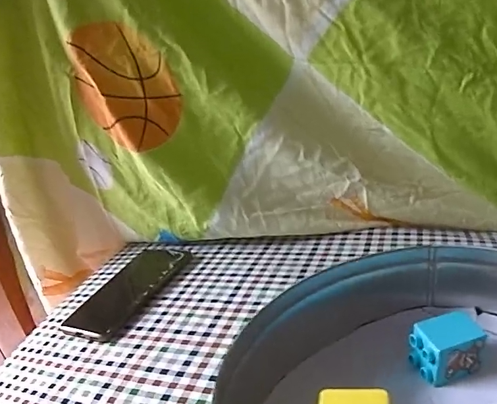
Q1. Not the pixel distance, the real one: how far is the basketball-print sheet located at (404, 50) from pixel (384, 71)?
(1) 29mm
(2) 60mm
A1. (1)

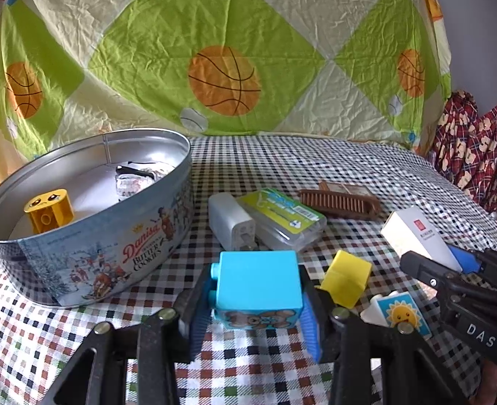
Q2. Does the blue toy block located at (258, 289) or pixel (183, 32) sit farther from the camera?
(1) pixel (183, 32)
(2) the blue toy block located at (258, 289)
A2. (1)

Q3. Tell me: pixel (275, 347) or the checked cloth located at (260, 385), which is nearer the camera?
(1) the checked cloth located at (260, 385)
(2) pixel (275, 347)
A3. (1)

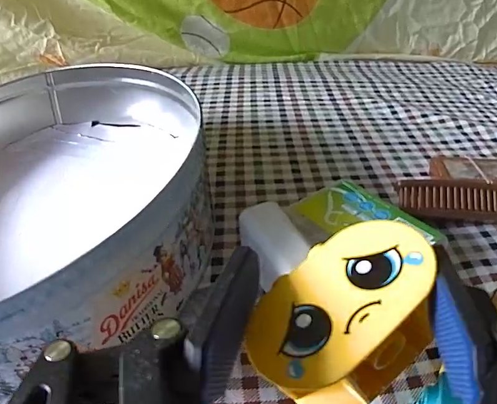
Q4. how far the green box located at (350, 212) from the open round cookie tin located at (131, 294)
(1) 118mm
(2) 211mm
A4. (1)

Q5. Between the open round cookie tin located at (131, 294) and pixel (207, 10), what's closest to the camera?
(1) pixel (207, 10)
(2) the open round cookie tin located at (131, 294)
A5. (2)

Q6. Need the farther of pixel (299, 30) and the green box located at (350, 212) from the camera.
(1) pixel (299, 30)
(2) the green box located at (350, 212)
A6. (1)

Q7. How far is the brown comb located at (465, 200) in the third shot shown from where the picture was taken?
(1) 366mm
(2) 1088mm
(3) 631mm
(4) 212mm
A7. (4)

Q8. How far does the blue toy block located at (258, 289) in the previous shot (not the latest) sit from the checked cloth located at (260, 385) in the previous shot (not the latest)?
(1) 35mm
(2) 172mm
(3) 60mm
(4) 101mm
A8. (3)

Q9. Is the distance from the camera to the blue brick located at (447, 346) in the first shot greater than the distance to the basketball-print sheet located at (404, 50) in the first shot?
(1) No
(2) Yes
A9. (1)

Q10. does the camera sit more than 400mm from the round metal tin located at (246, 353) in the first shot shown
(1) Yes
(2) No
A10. (2)

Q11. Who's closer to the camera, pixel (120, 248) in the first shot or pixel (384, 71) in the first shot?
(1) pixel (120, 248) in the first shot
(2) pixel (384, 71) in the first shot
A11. (2)

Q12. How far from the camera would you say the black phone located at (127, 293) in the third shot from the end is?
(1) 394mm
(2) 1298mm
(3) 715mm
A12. (1)

